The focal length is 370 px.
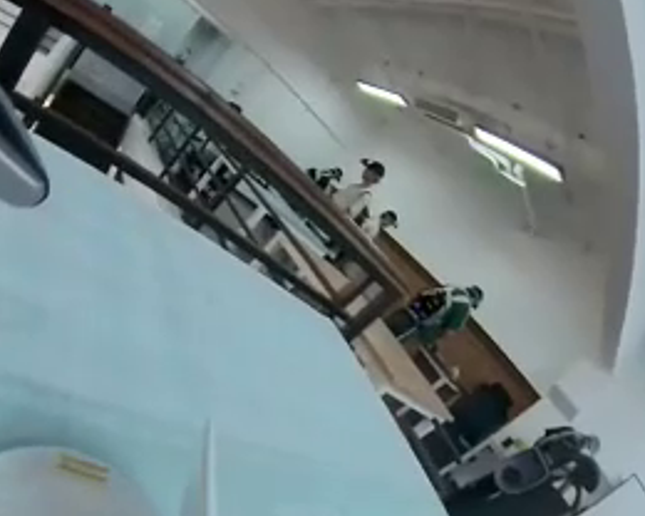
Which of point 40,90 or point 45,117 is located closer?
point 45,117

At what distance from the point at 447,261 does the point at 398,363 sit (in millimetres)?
3885

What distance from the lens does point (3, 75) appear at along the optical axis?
52.6cm

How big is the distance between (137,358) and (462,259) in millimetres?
5312

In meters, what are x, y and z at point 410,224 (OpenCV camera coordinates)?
(1.298, -0.503, 5.823)

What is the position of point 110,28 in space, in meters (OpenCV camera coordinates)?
(-0.357, -0.452, 0.598)

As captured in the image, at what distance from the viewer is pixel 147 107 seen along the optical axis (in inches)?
225.24

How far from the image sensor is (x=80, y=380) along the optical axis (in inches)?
9.11

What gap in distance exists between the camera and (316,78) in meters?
6.06

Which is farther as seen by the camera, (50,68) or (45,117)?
(50,68)

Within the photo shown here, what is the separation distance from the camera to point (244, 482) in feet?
0.97

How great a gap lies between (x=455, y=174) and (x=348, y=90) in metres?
2.29

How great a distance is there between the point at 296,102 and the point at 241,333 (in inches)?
239.77

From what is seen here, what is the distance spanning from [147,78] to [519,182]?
4.33 m

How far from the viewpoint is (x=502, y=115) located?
14.654ft

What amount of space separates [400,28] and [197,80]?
15.872 feet

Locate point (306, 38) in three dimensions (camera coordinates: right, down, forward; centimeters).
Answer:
(-10.3, -343.9, 580.1)

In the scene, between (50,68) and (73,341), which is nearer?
(73,341)

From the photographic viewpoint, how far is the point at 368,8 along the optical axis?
15.736 feet

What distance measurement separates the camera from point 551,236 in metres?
4.75

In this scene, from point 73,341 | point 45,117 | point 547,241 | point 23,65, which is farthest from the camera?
point 547,241

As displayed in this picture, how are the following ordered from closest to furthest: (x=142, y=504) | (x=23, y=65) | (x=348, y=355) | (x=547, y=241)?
(x=142, y=504) < (x=23, y=65) < (x=348, y=355) < (x=547, y=241)

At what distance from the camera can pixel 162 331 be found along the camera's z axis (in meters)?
0.38
